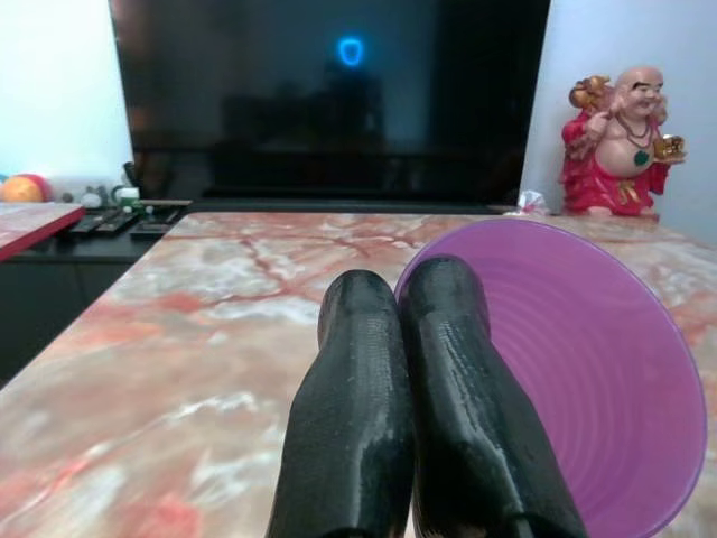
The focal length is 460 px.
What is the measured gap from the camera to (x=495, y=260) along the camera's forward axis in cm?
13.2

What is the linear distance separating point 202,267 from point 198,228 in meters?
0.176

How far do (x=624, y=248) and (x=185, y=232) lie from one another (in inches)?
27.45

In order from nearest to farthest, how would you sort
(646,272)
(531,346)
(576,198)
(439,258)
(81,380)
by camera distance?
(439,258) < (531,346) < (81,380) < (646,272) < (576,198)

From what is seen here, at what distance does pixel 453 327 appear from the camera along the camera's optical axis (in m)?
0.076

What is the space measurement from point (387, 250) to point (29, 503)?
1.610 ft

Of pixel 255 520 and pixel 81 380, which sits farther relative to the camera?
pixel 81 380

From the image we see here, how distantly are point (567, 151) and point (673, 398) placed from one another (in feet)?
4.012

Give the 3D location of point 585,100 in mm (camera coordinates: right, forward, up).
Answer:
(593, 1195, 437)

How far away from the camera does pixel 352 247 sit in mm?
667

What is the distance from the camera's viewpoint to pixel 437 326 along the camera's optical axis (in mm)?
77

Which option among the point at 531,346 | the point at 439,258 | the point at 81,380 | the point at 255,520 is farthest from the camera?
the point at 81,380

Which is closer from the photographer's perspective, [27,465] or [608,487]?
[608,487]

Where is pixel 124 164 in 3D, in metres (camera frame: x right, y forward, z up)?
(-0.676, 1.282, 0.287)

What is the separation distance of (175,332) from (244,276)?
0.462 feet

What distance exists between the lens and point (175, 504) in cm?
25.6

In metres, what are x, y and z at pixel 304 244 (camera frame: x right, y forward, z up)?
(-0.086, 0.672, 0.030)

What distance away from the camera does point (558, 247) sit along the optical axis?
0.127 meters

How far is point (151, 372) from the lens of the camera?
0.371 m

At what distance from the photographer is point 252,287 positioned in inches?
20.80

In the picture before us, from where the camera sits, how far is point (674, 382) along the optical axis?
0.103 metres

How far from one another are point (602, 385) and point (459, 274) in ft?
0.194

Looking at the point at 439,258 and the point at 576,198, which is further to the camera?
the point at 576,198
